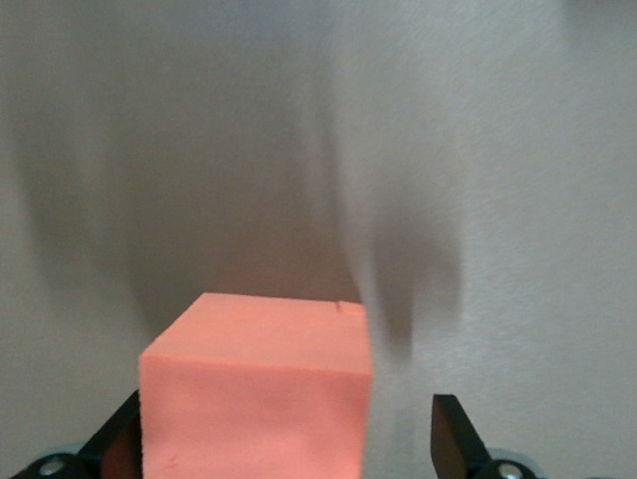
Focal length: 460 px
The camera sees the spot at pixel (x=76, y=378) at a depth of 7.4 inches.
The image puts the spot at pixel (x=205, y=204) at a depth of 6.7 inches.
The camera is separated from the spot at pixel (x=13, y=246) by 7.1 inches.
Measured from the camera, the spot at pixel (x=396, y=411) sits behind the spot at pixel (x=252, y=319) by 1.2 inches.
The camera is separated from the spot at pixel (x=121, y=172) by 6.7 inches.
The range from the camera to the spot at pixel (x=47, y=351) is 7.3 inches.
